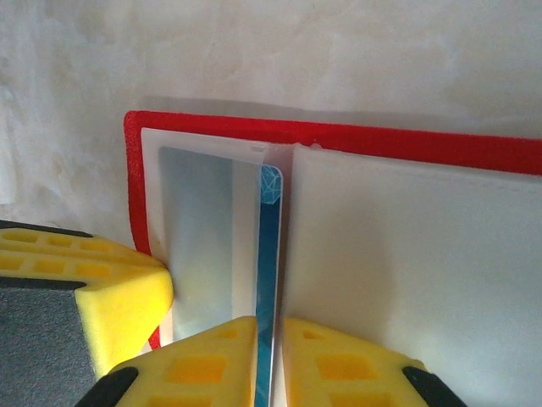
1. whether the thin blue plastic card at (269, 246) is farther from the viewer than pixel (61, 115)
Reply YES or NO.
NO.
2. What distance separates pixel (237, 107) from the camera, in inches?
It's roughly 3.9in from the lens.
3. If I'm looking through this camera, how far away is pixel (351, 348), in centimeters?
Its depth is about 7.2cm.
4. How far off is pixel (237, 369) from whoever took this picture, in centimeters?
Somewhere near 6.3cm.
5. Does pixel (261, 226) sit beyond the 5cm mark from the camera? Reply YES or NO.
YES.
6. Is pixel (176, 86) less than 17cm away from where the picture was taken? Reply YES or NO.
YES.
